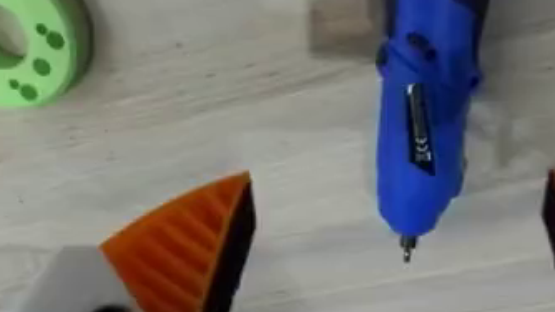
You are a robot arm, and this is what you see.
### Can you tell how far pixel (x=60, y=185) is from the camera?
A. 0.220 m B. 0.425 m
B

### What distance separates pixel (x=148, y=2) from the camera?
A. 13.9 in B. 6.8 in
A

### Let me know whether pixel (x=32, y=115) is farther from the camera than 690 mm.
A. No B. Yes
A

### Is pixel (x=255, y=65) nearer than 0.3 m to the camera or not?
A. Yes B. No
B

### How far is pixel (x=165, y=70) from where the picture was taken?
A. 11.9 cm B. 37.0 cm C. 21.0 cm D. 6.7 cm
B

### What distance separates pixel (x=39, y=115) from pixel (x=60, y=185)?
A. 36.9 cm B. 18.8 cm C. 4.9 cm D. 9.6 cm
C

